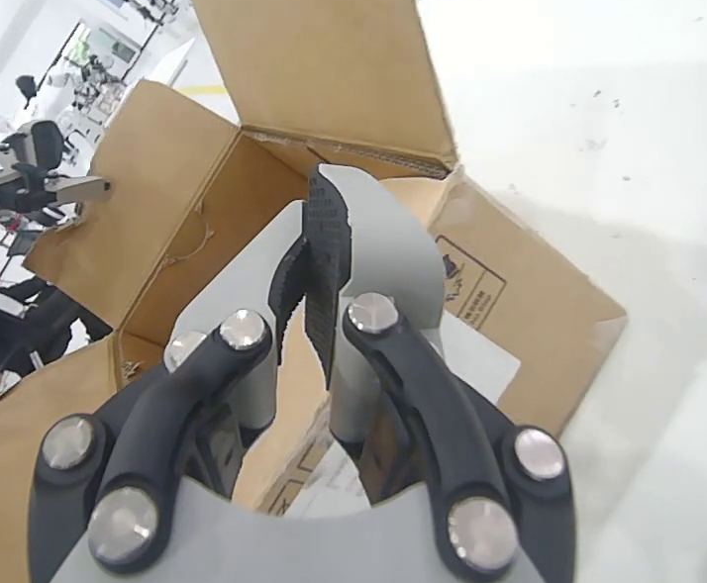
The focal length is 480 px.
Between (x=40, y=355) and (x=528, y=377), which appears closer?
(x=528, y=377)

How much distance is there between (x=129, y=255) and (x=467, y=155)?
0.33 meters

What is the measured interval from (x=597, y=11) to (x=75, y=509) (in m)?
0.47

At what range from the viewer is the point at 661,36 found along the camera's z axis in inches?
12.51

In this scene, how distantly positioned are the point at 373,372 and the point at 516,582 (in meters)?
0.04

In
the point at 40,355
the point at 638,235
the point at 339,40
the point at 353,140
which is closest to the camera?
the point at 339,40

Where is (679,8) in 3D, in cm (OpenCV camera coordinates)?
(23.5, -19.9, 31.4)

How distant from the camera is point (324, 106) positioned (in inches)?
10.01

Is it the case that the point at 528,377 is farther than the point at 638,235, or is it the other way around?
the point at 638,235

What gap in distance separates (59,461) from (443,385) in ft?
0.19

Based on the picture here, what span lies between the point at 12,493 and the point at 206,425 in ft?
1.02

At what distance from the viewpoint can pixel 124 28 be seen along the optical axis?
238.15 inches

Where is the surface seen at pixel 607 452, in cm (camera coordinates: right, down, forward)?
(12.8, 8.2, 26.3)

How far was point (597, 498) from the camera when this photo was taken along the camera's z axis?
25.9 cm

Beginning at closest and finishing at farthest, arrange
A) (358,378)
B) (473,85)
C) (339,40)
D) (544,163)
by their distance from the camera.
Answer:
1. (358,378)
2. (339,40)
3. (544,163)
4. (473,85)

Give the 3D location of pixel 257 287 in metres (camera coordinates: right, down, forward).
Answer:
(-0.021, -0.001, 0.101)

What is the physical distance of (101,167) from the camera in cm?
43.8

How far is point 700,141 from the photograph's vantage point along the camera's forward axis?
0.915 ft

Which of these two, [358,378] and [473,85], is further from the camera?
[473,85]

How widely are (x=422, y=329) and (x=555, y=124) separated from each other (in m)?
0.33

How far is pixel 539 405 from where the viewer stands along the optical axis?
25.9cm

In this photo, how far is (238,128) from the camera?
0.42 m

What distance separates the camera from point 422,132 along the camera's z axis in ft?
0.63
